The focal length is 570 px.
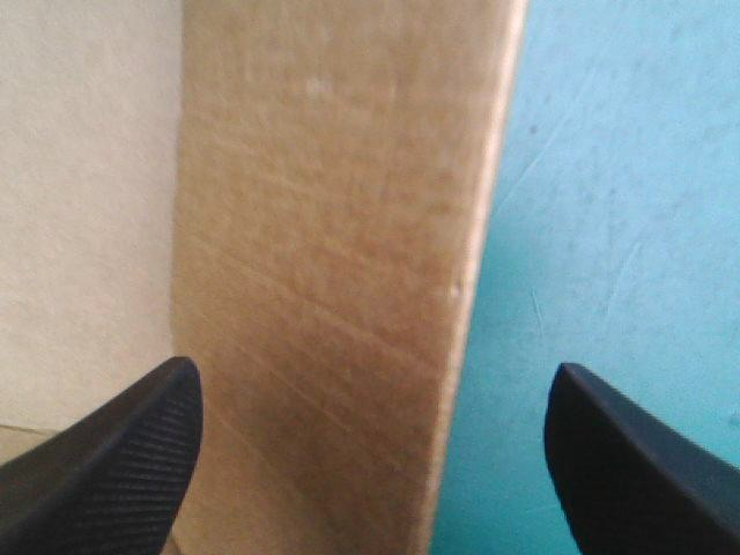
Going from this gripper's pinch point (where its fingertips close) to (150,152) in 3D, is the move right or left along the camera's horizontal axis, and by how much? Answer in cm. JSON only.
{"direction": "left", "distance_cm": 7.2}

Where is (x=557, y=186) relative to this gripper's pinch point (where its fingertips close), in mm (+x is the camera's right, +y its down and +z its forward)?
(59, -52, 60)

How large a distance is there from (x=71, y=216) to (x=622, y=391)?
19.6 centimetres

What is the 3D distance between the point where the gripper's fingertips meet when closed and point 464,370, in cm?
8.4

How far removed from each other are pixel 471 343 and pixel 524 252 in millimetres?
36

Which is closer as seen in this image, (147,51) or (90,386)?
(147,51)

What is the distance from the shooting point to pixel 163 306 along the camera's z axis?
0.199m

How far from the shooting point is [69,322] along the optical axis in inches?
7.98

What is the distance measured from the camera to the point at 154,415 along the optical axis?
3.85 inches

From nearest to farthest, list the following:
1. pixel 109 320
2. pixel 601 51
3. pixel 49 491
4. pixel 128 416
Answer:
pixel 49 491, pixel 128 416, pixel 601 51, pixel 109 320

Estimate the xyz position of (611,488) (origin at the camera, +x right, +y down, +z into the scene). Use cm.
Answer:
(4.0, 3.9, 9.4)

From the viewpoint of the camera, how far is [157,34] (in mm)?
178

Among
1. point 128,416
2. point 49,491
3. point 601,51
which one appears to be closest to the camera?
point 49,491

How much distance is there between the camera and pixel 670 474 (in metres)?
0.079

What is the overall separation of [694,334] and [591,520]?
11.3cm

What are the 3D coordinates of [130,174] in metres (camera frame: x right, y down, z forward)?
(-0.078, -0.025, 0.189)

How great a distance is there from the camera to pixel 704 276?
18.5 cm

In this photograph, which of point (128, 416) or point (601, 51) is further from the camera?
point (601, 51)

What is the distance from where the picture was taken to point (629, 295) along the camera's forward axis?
18.9 cm

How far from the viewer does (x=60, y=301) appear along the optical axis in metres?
0.201

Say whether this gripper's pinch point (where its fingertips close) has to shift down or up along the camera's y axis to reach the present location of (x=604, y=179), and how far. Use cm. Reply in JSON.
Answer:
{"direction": "up", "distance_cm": 5.4}

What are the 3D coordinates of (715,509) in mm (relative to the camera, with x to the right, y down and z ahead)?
(42, 32, 70)

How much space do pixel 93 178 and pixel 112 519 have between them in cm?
13.5

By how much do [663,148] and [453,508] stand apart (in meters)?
0.143

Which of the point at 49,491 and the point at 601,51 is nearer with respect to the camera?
the point at 49,491

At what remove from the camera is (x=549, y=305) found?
19.1cm
